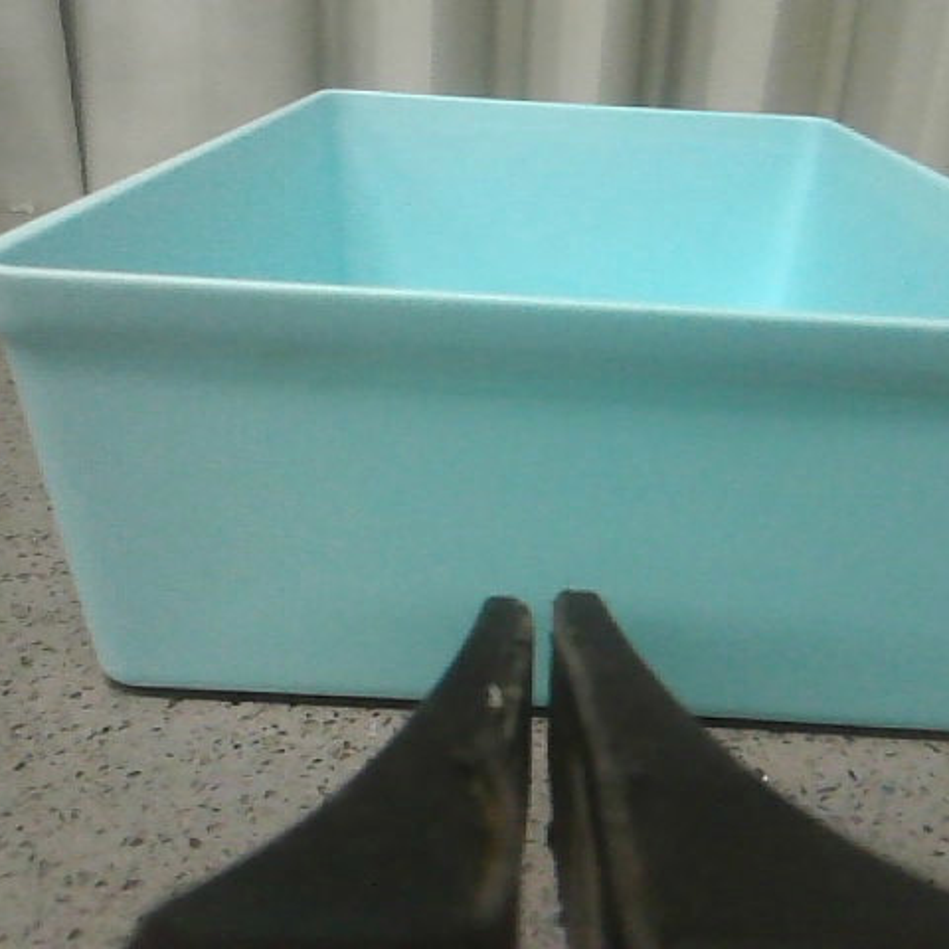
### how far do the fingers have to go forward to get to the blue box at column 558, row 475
~8.1 cm

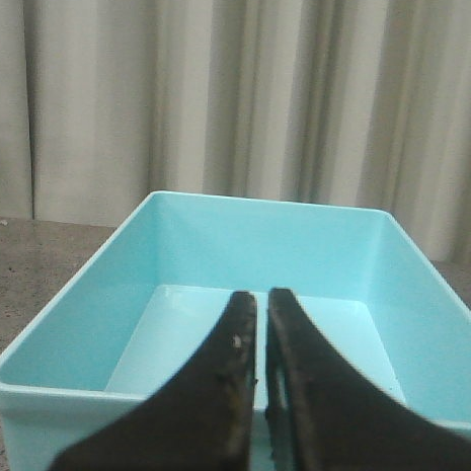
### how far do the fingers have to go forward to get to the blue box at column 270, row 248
~36.1 cm

